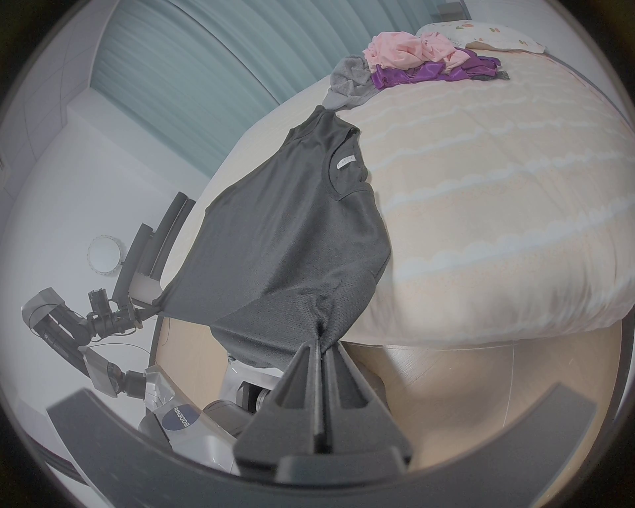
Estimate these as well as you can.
Find which of the point at (404, 243) and the point at (308, 218) lies farther from the camera. the point at (308, 218)
Find which of the point at (417, 151) and the point at (200, 343) lies farther from the camera. the point at (200, 343)
Find which of the point at (257, 250) and the point at (301, 246) lies farther from the camera. the point at (257, 250)
Need depth of the point at (452, 122) from the camera. about 16.5 centimetres
Estimate how far the point at (308, 218) lies from the point at (301, 246) in the physical scene. about 3.7 centimetres
Based on this photo, what's the distance between the point at (452, 122) and the point at (417, 151)? about 8.5 centimetres
Measure the point at (257, 250) to the point at (404, 243), straight line. about 19.8 centimetres
